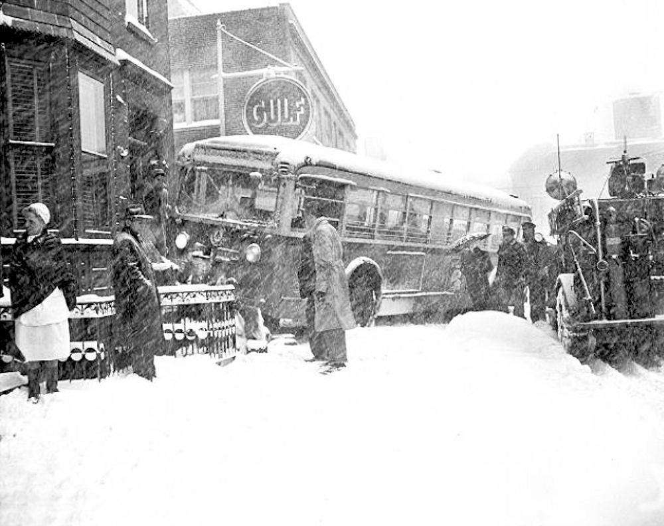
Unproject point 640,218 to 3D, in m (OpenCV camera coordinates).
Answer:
(3.47, -0.50, 7.09)

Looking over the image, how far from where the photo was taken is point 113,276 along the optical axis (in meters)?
5.39

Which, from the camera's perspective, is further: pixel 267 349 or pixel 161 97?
pixel 161 97

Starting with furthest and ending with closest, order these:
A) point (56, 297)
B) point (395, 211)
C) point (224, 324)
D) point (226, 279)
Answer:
point (395, 211) → point (226, 279) → point (224, 324) → point (56, 297)

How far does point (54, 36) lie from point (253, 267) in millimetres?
3494

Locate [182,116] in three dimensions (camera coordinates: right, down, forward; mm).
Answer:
(-4335, -4239, 18266)

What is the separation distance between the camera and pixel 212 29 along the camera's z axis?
60.2 feet

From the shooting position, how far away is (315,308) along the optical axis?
664 centimetres

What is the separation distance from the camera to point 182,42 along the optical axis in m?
18.4

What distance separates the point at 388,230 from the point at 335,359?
3686 mm

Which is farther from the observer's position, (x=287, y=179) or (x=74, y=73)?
(x=287, y=179)

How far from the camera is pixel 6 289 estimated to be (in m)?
5.38

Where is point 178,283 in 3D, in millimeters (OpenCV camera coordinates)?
(-1878, 255, 7707)

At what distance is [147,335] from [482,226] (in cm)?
812

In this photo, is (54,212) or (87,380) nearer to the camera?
(87,380)

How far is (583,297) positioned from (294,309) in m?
3.62

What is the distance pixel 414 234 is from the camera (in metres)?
10.2

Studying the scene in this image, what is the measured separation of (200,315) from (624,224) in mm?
4680

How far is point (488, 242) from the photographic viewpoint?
40.3 feet

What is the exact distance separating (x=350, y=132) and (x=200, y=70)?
1302 cm

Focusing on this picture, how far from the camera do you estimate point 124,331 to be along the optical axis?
5375mm

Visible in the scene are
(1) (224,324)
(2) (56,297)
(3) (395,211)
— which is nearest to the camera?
(2) (56,297)

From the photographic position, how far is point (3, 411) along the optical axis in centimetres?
426
